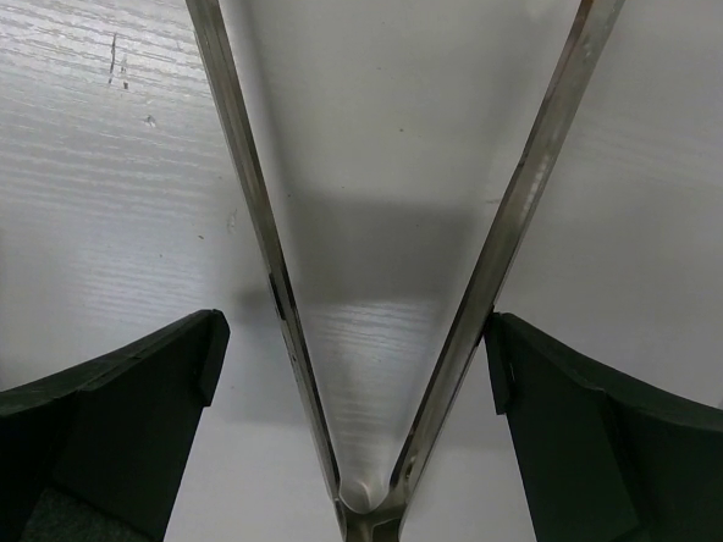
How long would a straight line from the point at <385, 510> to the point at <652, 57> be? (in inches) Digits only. 7.4
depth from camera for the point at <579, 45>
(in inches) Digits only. 5.3
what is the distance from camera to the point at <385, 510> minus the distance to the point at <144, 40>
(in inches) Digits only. 2.6
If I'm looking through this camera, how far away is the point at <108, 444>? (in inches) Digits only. 3.6
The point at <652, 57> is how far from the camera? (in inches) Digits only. 5.4
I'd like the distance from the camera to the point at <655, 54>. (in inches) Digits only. 5.4
